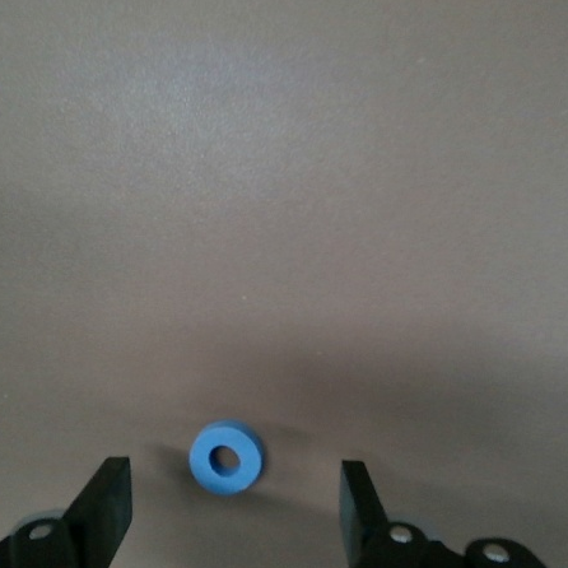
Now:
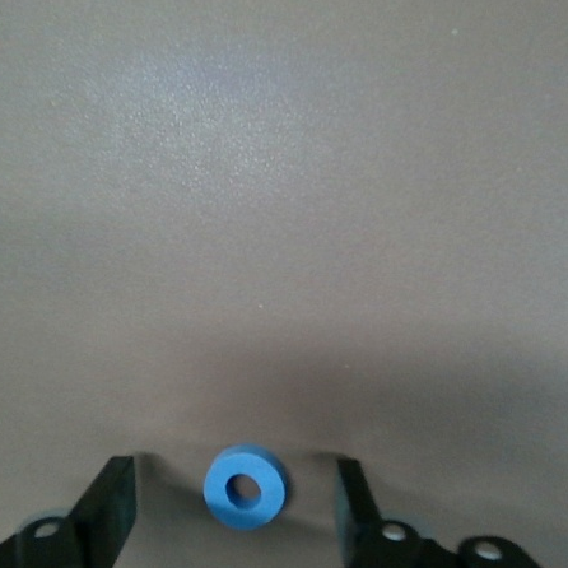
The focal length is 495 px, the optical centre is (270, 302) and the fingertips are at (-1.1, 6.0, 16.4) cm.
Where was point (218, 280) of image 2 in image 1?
[207, 274]
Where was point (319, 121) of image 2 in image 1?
[300, 135]
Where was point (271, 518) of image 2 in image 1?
[248, 485]
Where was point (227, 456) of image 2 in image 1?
[211, 429]
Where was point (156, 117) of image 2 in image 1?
[154, 126]
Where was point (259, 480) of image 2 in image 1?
[238, 451]
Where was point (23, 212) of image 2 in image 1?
[32, 207]
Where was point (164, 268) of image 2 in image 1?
[159, 261]
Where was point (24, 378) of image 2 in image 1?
[30, 357]
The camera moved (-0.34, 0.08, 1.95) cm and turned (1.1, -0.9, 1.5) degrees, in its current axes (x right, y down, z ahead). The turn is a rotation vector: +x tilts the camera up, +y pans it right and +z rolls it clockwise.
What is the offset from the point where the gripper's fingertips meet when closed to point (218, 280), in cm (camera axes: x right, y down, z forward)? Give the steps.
Match in image 1: (207, 274)
Lens distortion: small
Corrected for the turn = (207, 274) rotated by (-1.1, 0.9, -1.5) degrees = (214, 285)
Shift in y = 285 − 280 = 5 px, too small to triangulate
Depth ≈ 15.5 cm
Right of the camera = (x − centre x) × depth ÷ focal length = (218 − 270) × 15.5 ÷ 495 = -1.6 cm
Down from the camera = (y − centre y) × depth ÷ focal length = (280 − 302) × 15.5 ÷ 495 = -0.7 cm
From the fingertips = (right, down, depth) − fingertips = (-1.6, -0.7, 15.5) − (-1.1, 6.0, 16.4) = (-0.5, -6.7, -0.9) cm
Between the fingers? no
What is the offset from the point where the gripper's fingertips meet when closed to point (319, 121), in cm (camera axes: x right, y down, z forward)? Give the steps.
Match in image 1: (300, 135)
Lens distortion: small
Corrected for the turn = (300, 135) rotated by (-1.1, 0.9, -1.5) degrees = (303, 145)
Shift in y = 145 − 121 = 24 px
Pixels from centre = 145 − 302 = -157 px
Depth = (focal length × move down − pixels from centre × move ahead) ÷ shift = (495 × 0.08 − (-157) × 1.95) ÷ 24 = (39.6 − (-306.15)) ÷ 24 = 345.75 ÷ 24 = 14.4 cm
Right of the camera = (x − centre x) × depth ÷ focal length = (319 − 270) × 14.4 ÷ 495 = 1.4 cm
Down from the camera = (y − centre y) × depth ÷ focal length = (121 − 302) × 14.4 ÷ 495 = -5.3 cm
From the fingertips = (right, down, depth) − fingertips = (1.4, -5.3, 14.4) − (-1.1, 6.0, 16.4) = (2.5, -11.3, -2.0) cm
Between the fingers? no
